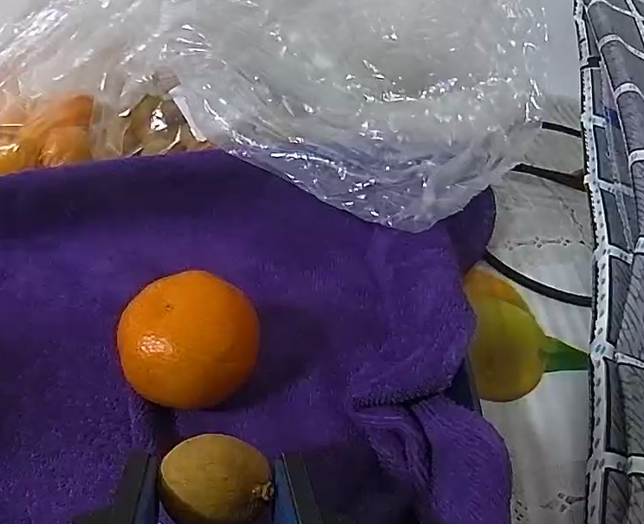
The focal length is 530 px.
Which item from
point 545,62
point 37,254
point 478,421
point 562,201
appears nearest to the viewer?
point 478,421

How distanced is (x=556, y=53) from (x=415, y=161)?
0.858 ft

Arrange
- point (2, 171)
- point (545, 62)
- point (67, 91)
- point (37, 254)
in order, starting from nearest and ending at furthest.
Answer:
point (545, 62), point (37, 254), point (2, 171), point (67, 91)

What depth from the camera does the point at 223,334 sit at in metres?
0.144

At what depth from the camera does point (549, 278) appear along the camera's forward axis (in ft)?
0.696

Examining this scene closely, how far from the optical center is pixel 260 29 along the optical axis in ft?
0.800

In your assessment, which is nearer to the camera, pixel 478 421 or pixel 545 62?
pixel 478 421

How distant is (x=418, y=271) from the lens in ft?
0.543

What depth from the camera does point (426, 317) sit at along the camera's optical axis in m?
0.151

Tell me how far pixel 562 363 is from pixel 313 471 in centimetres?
10.2

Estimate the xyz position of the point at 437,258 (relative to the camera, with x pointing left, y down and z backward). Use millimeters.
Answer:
(-36, -1, -164)

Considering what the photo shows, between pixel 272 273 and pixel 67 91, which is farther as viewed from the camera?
pixel 67 91

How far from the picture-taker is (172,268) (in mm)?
209

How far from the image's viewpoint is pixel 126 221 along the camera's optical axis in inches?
8.92

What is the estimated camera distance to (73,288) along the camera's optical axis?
0.669 feet

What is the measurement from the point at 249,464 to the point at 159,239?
5.48 inches

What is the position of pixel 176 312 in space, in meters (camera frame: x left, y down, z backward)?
(0.040, 0.014, -0.144)

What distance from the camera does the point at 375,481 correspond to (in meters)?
0.136

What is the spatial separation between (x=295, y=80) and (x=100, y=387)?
0.156 m

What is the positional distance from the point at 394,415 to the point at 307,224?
0.094 m

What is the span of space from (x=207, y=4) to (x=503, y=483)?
25.5cm

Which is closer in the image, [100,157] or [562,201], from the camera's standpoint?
[562,201]

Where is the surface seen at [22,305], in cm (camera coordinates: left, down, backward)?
(12.4, 1.6, -19.8)
